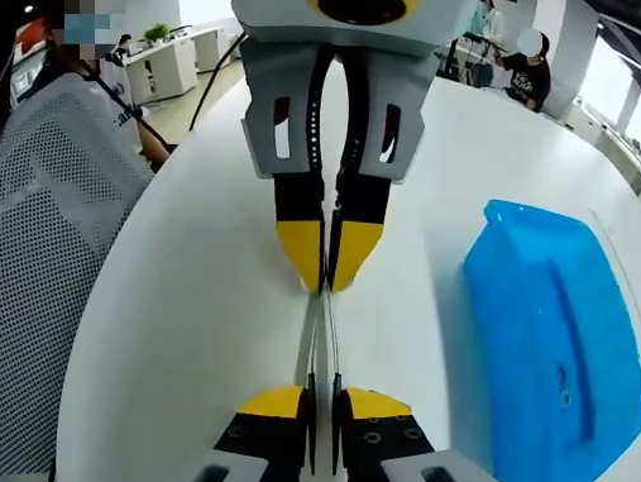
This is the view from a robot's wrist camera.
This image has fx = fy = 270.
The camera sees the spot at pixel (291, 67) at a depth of 3.6 in.
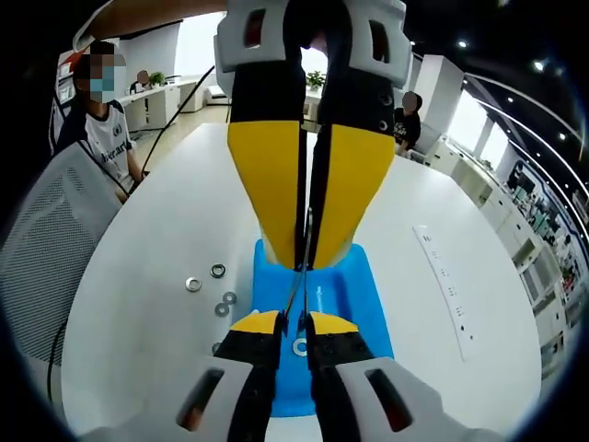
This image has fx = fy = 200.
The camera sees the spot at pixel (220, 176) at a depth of 13.9 in.
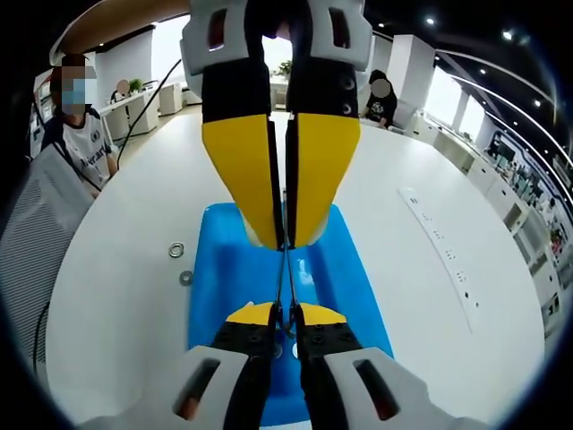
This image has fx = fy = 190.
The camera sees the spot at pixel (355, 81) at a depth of 2.0 in.
